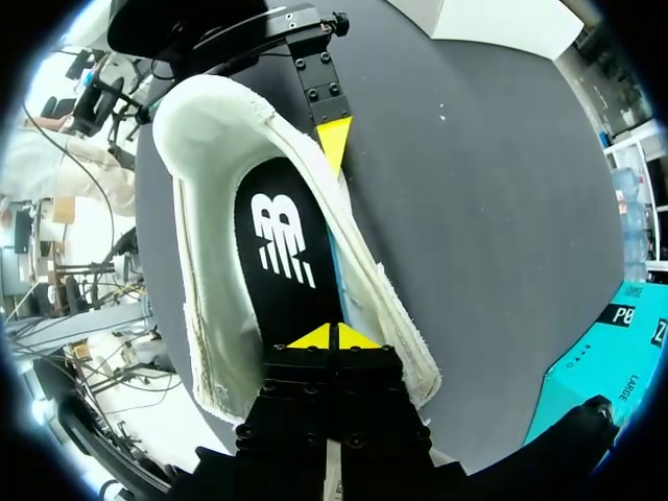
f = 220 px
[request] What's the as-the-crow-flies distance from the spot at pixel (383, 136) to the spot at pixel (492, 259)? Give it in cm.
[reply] 13.2 centimetres
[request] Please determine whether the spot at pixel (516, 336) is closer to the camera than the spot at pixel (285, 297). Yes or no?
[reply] no
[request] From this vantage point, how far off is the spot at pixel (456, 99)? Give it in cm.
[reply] 15.0 centimetres
